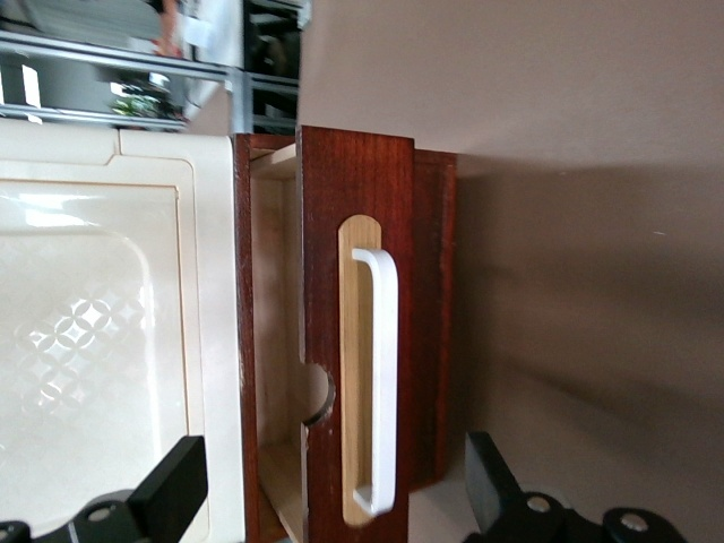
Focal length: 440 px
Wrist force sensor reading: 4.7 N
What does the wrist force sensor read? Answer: The wrist force sensor reads 4.7 N.
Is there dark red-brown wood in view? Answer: Yes, there is
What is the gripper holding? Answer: Nothing
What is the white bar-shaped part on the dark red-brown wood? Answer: Handle
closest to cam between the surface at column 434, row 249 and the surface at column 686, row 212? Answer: the surface at column 686, row 212
